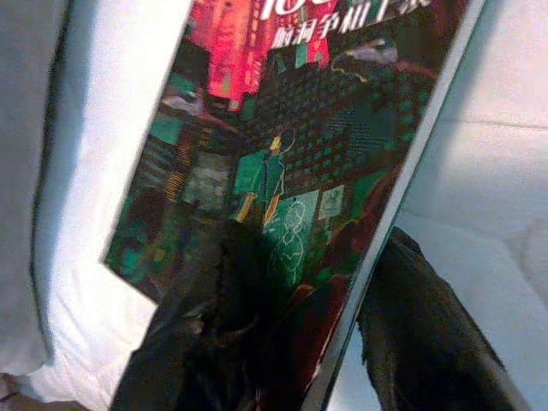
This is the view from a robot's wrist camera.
Query: In terms of depth, which comes first from the camera: the surface at (457,145) or the surface at (176,171)? Reply in plain English.
Result: Should be the surface at (457,145).
Query: From where this photo was taken, how far away is the surface at (358,46) (centimetres)? Reply in plain English.
Result: I'd estimate 10.0 centimetres.
Query: More than 30 centimetres between the camera and the surface at (204,98)?
Result: no
Query: Please tell me the depth of the surface at (45,312) as seen from the camera. Report lengths in centimetres. Reply in plain English.
Result: It's about 25.1 centimetres away.
Query: Would the surface at (375,294) be more than 3.3 centimetres from the camera in this shot?
Result: yes
